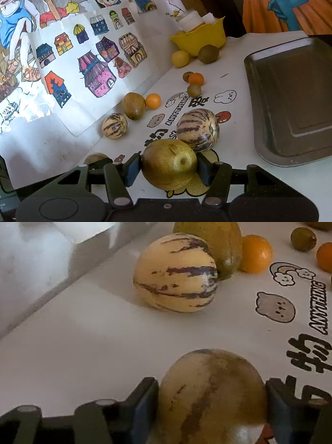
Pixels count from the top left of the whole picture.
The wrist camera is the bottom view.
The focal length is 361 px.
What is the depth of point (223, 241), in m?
0.263
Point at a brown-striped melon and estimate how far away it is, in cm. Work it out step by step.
Location: (212, 415)
Edges: (158, 409), (266, 409)
Size in pixels = 266 - 158 = 108 px
Actual size ≈ 4.1 cm
Distance from the camera = focal length · actual size / size in pixels = 361 · 4.1 / 108 = 13.7 cm
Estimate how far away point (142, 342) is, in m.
0.202
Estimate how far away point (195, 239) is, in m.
0.221
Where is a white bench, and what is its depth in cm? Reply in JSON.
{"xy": [72, 352], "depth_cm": 17.9}
